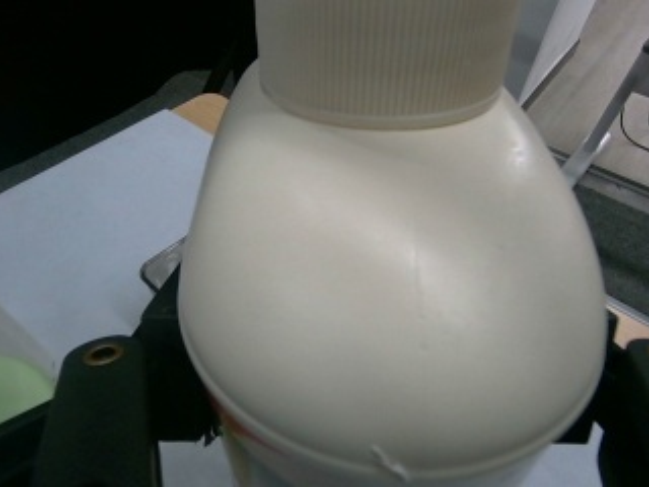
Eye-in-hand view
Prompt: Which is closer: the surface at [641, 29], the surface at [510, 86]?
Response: The surface at [510, 86].

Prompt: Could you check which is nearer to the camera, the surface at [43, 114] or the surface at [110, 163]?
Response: The surface at [110, 163].

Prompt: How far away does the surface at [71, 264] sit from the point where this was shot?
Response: Approximately 1.3 feet.

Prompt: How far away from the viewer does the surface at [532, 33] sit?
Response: Approximately 4.7 feet.

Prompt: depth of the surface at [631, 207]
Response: Approximately 4.7 feet.

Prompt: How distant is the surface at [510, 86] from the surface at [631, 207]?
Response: Approximately 1.9 feet.

